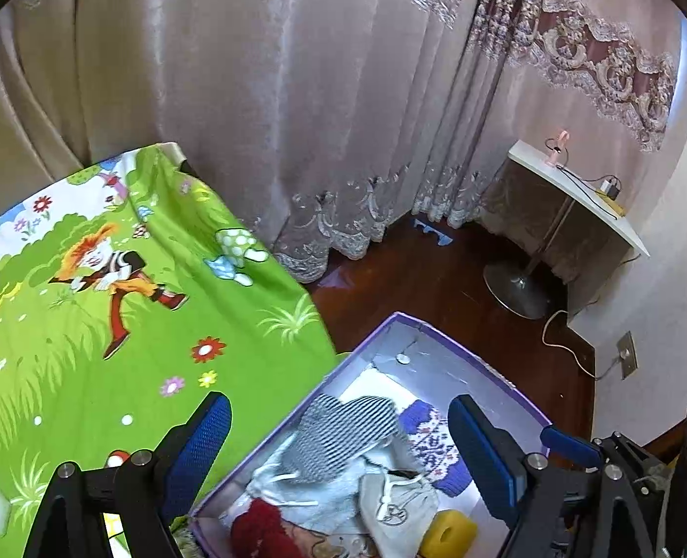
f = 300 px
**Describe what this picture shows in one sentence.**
A dark two-jawed gripper reaches over an open box of fabric items beside a bright green cartoon-print sheet, with curtains and a small white table in the background.

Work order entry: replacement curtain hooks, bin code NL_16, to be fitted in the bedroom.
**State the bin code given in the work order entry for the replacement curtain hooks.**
The bin code for the replacement curtain hooks is NL_16.

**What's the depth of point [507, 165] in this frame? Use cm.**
approx. 139.8 centimeters

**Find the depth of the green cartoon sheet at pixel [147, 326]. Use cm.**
approx. 27.2 centimeters

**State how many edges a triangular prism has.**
A triangular prism has nine edges.

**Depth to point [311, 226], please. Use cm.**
approx. 92.3 centimeters

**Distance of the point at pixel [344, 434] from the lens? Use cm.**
approx. 23.0 centimeters

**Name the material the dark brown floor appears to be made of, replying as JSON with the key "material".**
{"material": "wood"}

